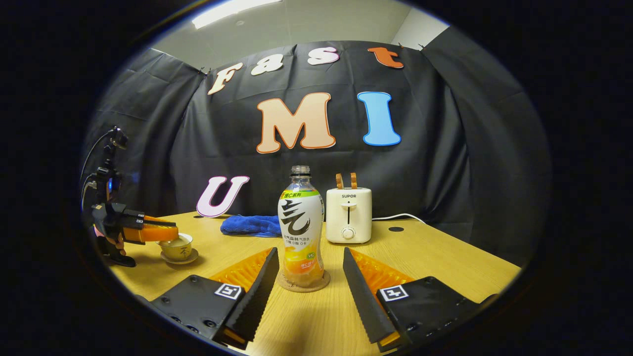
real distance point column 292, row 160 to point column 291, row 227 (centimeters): 54
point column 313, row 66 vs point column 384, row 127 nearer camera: point column 384, row 127
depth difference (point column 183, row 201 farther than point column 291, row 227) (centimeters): 72
